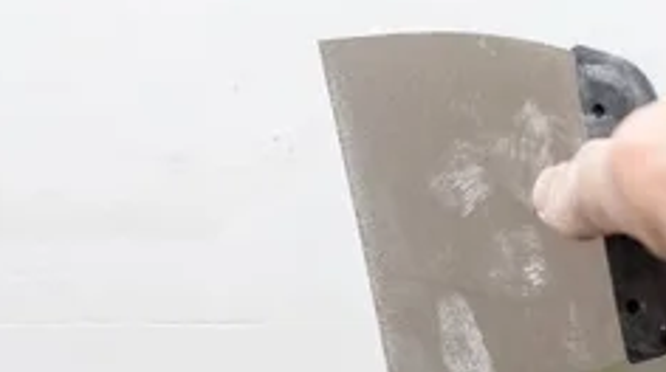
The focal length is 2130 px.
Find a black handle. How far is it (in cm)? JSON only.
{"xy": [622, 252], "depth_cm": 59.1}
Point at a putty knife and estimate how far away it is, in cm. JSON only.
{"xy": [481, 209], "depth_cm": 61.1}
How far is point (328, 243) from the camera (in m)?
0.622
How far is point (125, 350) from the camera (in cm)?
64.2
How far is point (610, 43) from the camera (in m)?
0.594
